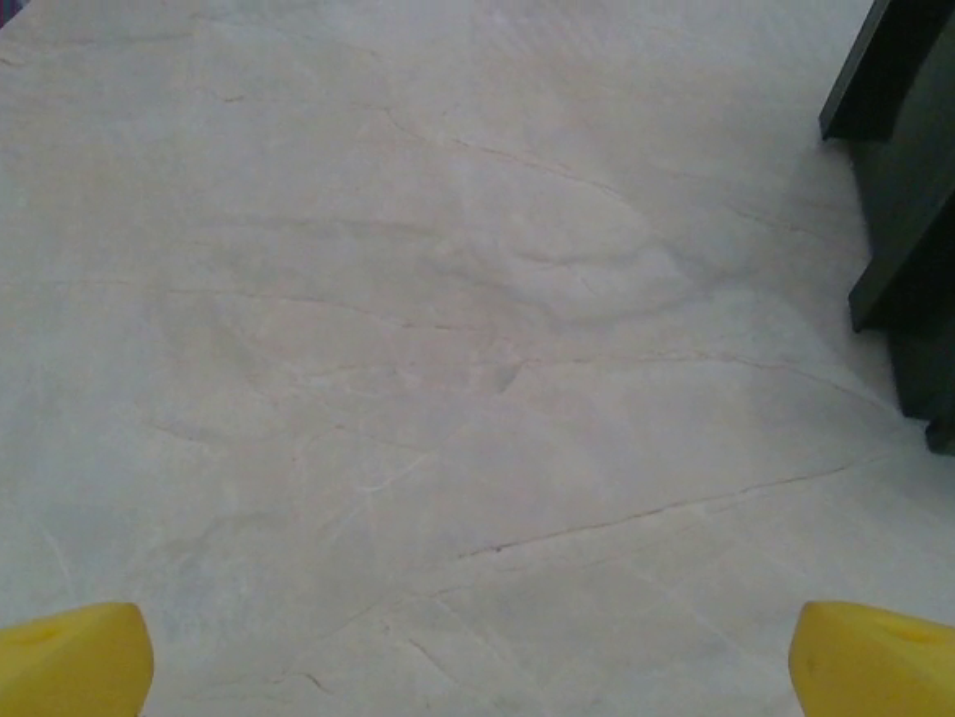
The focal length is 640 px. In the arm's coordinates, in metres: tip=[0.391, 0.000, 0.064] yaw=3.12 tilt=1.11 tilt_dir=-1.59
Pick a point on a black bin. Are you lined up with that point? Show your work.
Black bin: at (932, 215)
Where the gripper would land if it went straight down: (471, 706)
Gap right in the picture ≈ 0.106 m
Gap up in the picture ≈ 0.090 m
Picture right, in the arm's axes = (cos(yaw), sin(yaw)) = (cos(3.12), sin(3.12)) = (-1.000, 0.022)
Picture up, in the arm's axes = (-sin(yaw), cos(yaw)) = (-0.022, -1.000)
Move = gap right × picture right + gap up × picture up = 0.106 × (-1.000, 0.022) + 0.090 × (-0.022, -1.000) = (-0.108, -0.088) m
New position = tip + move = (0.391, 0.000) + (-0.108, -0.088) = (0.283, -0.088) m
Distance to move = √((-0.108)² + (-0.088)²) = 0.139 m
Lined up (within 0.02 m)? 0.139 ≥ 0.02, so no
